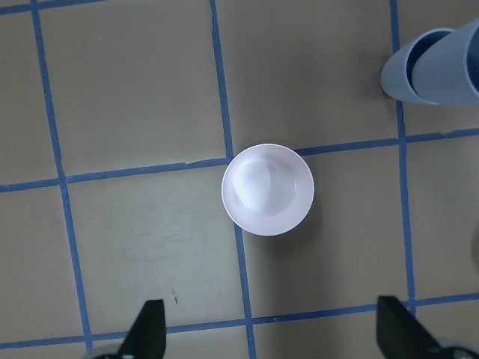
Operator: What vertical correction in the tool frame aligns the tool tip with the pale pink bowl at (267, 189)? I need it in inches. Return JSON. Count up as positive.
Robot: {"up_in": 0.3}
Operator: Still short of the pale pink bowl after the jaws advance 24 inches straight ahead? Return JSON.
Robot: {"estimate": false}
